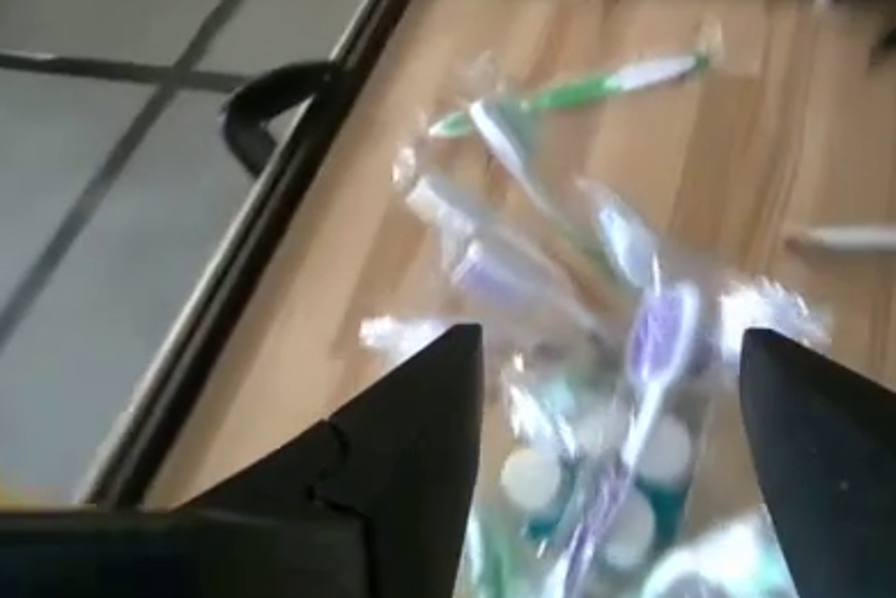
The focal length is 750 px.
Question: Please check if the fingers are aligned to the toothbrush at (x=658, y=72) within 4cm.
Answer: no

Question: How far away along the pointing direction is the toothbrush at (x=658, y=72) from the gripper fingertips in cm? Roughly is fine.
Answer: 40cm

